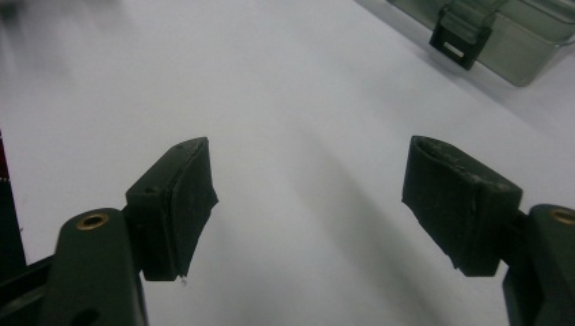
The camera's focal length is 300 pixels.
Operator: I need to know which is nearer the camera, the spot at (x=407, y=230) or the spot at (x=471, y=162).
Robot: the spot at (x=471, y=162)
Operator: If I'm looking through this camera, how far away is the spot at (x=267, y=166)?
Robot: around 6.4 in
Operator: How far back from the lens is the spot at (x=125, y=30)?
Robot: around 9.7 in
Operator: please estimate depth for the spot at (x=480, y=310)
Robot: around 4.5 in
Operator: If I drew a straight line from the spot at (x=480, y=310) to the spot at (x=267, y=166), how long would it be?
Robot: around 4.5 in
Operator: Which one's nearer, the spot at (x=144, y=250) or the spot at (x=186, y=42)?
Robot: the spot at (x=144, y=250)
